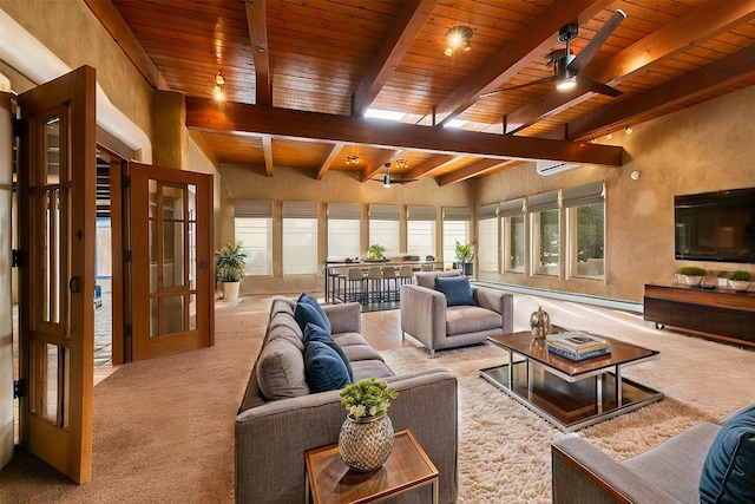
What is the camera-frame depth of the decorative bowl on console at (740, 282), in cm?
401.8
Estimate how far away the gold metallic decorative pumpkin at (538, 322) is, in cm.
285.4
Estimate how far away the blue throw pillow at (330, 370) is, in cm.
150.6
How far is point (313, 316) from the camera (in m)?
2.425
